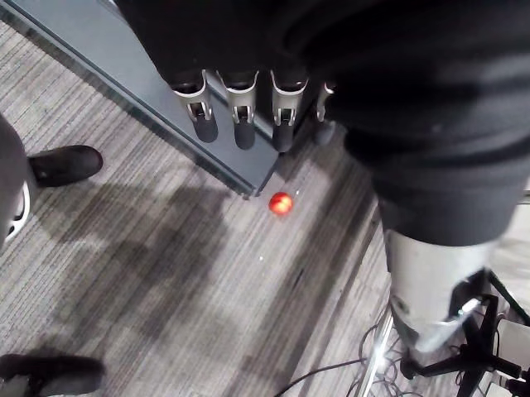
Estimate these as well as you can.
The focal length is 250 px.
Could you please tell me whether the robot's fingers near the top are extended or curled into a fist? Extended
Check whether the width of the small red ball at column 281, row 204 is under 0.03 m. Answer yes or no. No.
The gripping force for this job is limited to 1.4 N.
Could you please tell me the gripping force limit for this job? 1.4 N
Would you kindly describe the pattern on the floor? The floor is grey with a pattern of fine, streaky lines.
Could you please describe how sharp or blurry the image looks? Slightly soft and grainy
